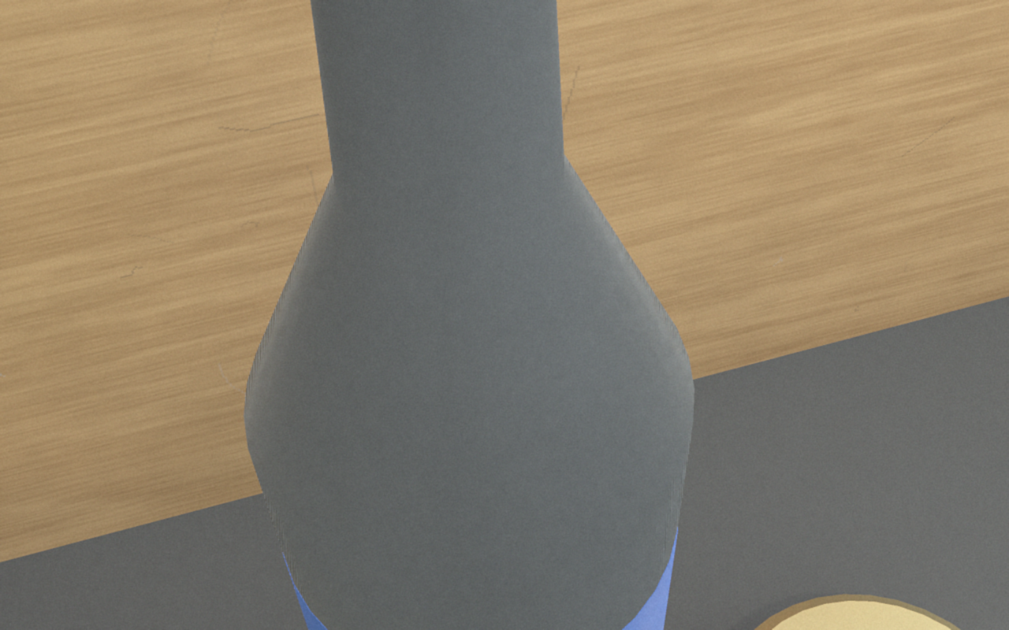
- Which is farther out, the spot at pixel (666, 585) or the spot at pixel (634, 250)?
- My answer is the spot at pixel (634, 250).
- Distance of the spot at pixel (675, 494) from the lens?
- Close to 216mm.
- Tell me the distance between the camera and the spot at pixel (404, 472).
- It's roughly 188mm from the lens.
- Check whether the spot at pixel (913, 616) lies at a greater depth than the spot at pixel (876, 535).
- no
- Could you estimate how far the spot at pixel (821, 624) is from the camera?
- 353mm, roughly.
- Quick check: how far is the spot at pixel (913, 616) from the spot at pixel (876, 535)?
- About 57mm apart.
